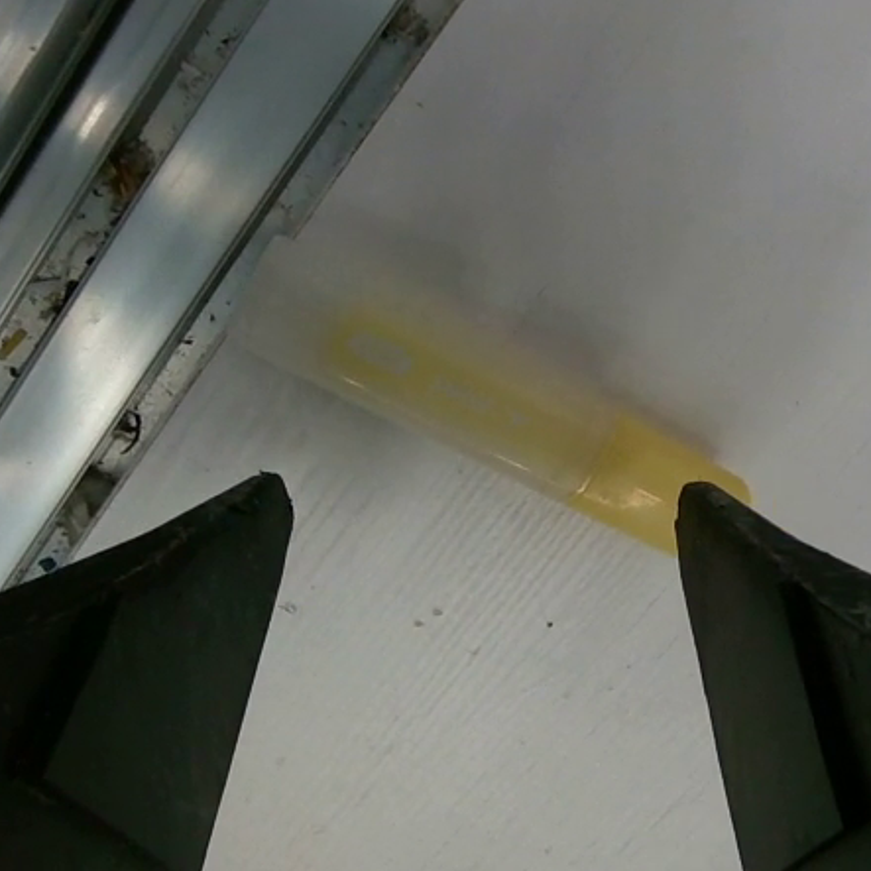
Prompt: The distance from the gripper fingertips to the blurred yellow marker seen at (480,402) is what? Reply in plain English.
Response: The blurred yellow marker seen at (480,402) sits 18 millimetres from the gripper's fingertips.

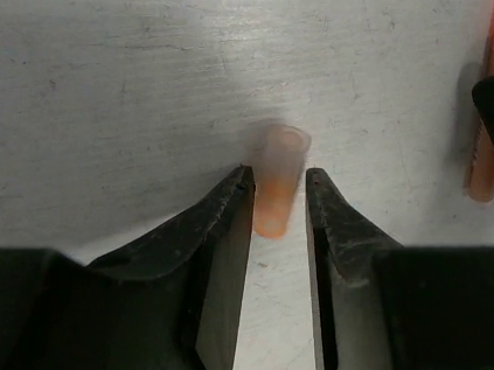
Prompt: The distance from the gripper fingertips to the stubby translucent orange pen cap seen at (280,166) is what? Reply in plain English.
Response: The stubby translucent orange pen cap seen at (280,166) sits 5 millimetres from the gripper's fingertips.

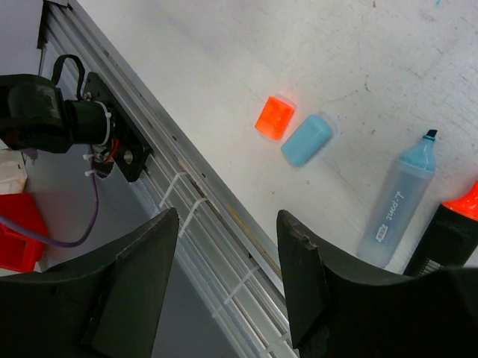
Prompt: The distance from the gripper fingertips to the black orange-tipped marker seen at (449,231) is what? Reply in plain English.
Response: The black orange-tipped marker seen at (449,231) sits 140 millimetres from the gripper's fingertips.

